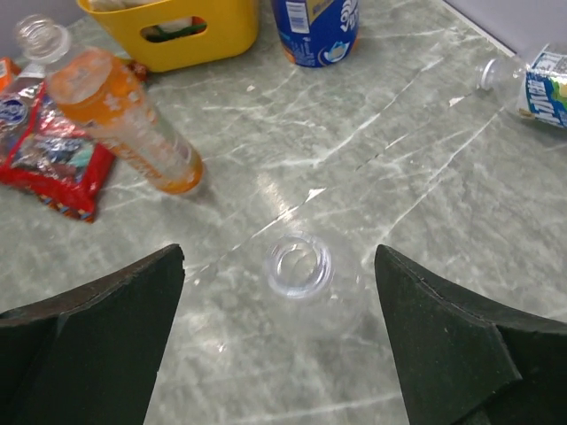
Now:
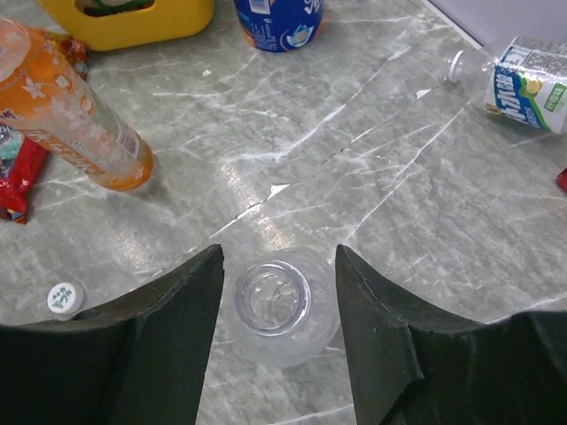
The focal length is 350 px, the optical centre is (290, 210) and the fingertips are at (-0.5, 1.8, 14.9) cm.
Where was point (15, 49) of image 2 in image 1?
[96, 71]
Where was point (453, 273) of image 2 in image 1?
[486, 273]
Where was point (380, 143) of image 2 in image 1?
[413, 149]
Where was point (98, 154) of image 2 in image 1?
[158, 159]
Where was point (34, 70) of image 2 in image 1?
[113, 87]
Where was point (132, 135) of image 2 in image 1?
[185, 144]
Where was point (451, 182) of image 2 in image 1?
[484, 186]
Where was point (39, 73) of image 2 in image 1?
[116, 90]
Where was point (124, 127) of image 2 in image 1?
[179, 137]
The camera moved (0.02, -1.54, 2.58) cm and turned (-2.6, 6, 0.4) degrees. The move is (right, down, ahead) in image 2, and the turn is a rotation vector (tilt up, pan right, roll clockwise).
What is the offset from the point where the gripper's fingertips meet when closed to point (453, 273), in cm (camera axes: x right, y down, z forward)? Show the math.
Same point in image 1: (486, 273)
Lens distortion: small
With the camera's turn undone = (486, 273) rotated by (2.6, -6, -0.4) degrees = (440, 253)
Disparity in y = 253 - 273 = -20 px
Pixels from centre = 253 - 210 = 43 px
Depth = (focal length * move down - pixels from centre * move ahead) / disparity = (350 * (-1.54) - 43 * 2.58) / (-20) = (-539 - 110.94) / (-20) = -649.94 / (-20) = 32.5 cm
Right of the camera ≈ 15.3 cm
Down from the camera ≈ 5.9 cm
Offset = (right, down, depth) - fingertips = (15.3, 5.9, 32.5) - (-0.5, 1.8, 14.9) = (15.8, 4.1, 17.6) cm
Would the fingertips close on that exact spot? no
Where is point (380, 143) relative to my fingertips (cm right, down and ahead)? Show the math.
Same point in image 1: (413, 149)
Lens distortion: small
With the camera's turn undone = (413, 149) rotated by (2.6, -6, -0.4) degrees = (374, 134)
Disparity in y = 134 - 143 = -9 px, too small to triangulate
Estimated depth ≈ 37.3 cm
Right of the camera = (x - centre x) * depth / focal length = (380 - 290) * 37.3 / 350 = 9.6 cm
Down from the camera = (y - centre y) * depth / focal length = (143 - 210) * 37.3 / 350 = -7.1 cm
Offset = (right, down, depth) - fingertips = (9.6, -7.1, 37.3) - (-0.5, 1.8, 14.9) = (10.1, -8.9, 22.4) cm
Would the fingertips close on that exact spot? no
